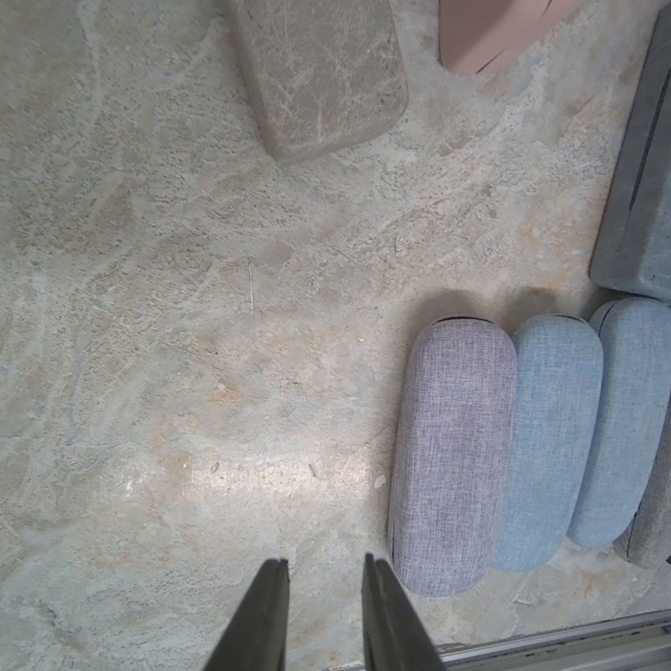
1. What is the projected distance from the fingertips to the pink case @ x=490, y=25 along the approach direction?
Approximately 142 mm
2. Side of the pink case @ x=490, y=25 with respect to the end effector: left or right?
Right
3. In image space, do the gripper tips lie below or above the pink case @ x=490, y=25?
Below
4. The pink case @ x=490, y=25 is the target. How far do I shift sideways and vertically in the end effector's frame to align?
Right by 69 mm, then up by 131 mm
